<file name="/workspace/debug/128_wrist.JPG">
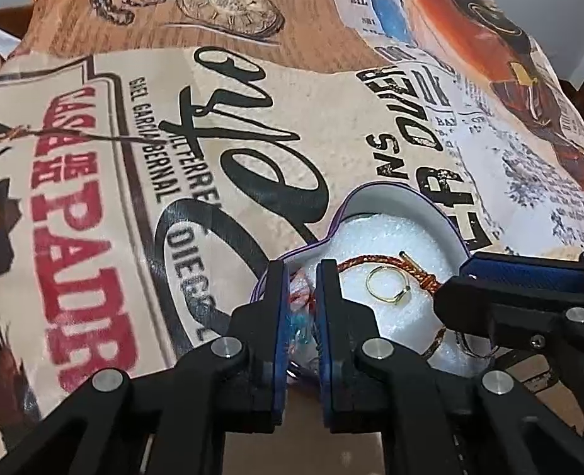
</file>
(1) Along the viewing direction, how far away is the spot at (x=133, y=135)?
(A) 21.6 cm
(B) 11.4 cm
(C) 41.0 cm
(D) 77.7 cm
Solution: (A) 21.6 cm
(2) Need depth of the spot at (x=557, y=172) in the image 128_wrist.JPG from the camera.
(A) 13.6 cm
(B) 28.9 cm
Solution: (B) 28.9 cm
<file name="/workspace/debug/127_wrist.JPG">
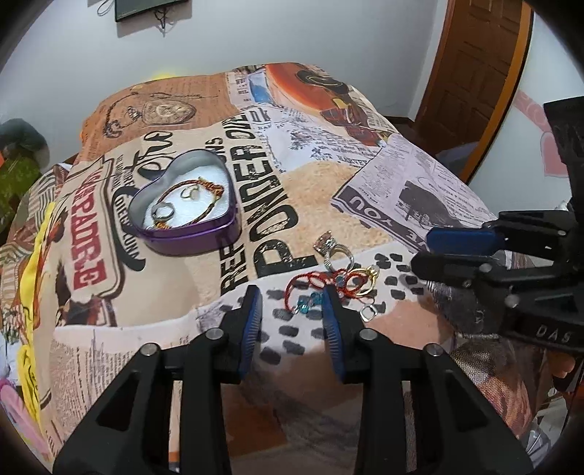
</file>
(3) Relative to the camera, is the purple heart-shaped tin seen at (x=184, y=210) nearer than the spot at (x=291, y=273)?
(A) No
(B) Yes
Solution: (A) No
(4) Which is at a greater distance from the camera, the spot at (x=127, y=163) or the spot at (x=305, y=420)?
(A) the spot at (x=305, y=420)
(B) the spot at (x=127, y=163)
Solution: (B) the spot at (x=127, y=163)
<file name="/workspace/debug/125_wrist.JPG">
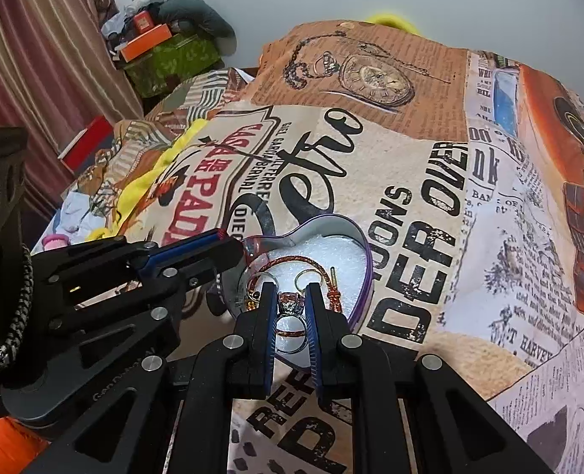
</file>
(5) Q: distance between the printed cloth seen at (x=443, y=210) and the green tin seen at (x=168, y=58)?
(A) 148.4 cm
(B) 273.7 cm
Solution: (A) 148.4 cm
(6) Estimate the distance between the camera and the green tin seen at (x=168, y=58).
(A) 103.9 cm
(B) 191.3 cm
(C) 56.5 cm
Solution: (A) 103.9 cm
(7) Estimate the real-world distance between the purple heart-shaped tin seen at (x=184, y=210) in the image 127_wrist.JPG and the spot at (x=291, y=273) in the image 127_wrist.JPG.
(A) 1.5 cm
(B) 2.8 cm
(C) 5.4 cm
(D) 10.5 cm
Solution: (D) 10.5 cm
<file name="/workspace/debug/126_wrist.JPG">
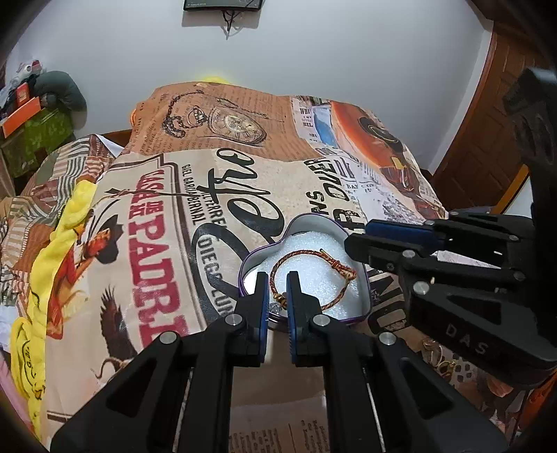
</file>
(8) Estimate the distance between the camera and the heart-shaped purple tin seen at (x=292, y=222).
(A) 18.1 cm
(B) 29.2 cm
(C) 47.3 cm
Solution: (A) 18.1 cm
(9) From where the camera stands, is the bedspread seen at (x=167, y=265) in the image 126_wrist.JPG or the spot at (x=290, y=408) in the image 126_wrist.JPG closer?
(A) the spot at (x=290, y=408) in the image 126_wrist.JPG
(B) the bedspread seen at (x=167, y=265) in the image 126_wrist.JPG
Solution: (A) the spot at (x=290, y=408) in the image 126_wrist.JPG
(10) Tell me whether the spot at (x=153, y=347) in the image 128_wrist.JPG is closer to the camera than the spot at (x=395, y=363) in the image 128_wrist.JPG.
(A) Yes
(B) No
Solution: (B) No
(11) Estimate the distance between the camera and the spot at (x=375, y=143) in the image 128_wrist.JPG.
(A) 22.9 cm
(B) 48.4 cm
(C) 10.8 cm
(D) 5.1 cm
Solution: (A) 22.9 cm
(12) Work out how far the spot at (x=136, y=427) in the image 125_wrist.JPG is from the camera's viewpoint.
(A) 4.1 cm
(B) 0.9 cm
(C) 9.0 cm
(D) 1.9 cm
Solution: (A) 4.1 cm
